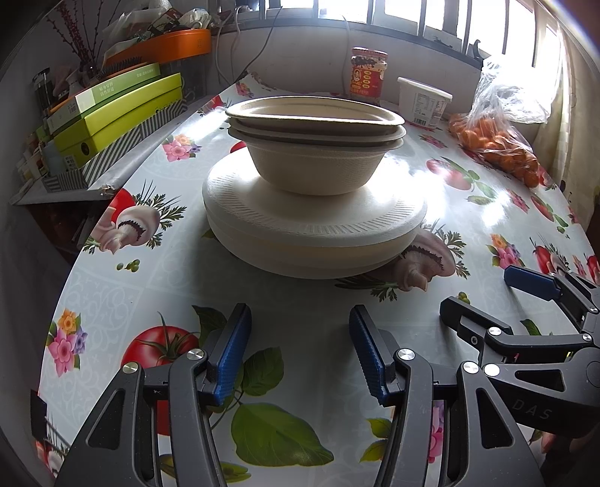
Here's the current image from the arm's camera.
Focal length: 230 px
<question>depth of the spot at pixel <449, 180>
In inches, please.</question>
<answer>Roughly 9.1 inches.</answer>
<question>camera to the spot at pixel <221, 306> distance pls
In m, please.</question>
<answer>Roughly 0.131 meters.</answer>
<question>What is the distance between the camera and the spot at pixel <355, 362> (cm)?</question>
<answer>Roughly 11.1 centimeters.</answer>
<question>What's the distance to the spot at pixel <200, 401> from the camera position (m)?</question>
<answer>Roughly 0.063 meters.</answer>
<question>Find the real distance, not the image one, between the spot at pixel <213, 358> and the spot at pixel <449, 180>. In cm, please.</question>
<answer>Roughly 29.9 centimeters.</answer>
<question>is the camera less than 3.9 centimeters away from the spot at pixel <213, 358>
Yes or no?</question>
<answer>No.</answer>
